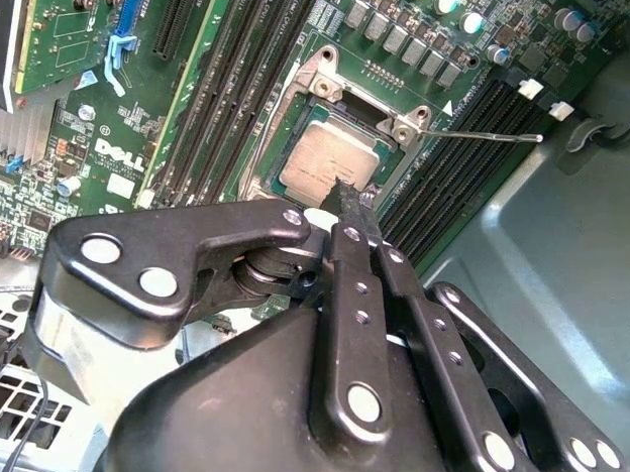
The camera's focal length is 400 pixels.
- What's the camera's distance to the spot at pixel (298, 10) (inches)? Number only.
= 6.9
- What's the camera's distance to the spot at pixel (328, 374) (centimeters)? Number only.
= 6.6
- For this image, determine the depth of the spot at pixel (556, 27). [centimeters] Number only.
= 18.1
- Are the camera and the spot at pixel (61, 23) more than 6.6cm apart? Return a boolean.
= True
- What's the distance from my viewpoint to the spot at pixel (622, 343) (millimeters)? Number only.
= 137
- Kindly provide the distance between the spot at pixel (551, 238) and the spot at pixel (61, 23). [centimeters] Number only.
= 21.4
